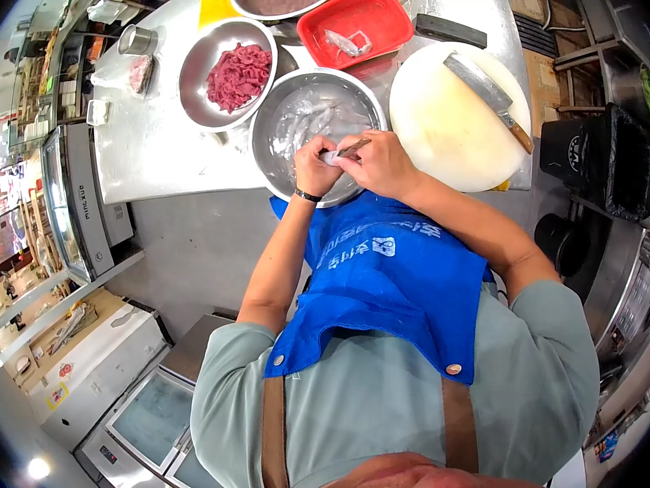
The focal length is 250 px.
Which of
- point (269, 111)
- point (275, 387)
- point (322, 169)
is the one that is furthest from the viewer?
point (269, 111)

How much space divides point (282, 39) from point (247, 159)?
0.374m

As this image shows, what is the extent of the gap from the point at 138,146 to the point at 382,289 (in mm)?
1038

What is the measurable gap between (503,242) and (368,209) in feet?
0.827

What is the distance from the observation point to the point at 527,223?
1086 millimetres

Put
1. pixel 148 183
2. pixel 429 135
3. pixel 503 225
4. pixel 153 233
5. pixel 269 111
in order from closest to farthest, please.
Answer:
1. pixel 503 225
2. pixel 429 135
3. pixel 269 111
4. pixel 148 183
5. pixel 153 233

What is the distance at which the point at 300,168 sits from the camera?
17.01 inches

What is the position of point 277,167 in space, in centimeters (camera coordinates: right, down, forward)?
(-12.4, -19.8, 61.8)

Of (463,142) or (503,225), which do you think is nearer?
(503,225)

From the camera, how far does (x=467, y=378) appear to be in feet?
0.522

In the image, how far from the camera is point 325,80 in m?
0.497

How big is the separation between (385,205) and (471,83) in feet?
1.214

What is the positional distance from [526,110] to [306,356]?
0.678 m

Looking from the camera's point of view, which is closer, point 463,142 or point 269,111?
point 463,142

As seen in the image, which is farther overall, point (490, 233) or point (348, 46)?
point (348, 46)

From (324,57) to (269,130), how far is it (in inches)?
9.49

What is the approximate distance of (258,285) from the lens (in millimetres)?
455

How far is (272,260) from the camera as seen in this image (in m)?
0.460

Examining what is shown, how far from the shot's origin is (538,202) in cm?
107.3

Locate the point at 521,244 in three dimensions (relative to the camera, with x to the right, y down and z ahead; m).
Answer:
(0.291, 0.007, 0.285)

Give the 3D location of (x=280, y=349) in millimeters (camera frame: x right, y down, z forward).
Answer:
(-51, 122, 268)

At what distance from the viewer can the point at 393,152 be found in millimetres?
315

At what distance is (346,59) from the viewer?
48.3 cm
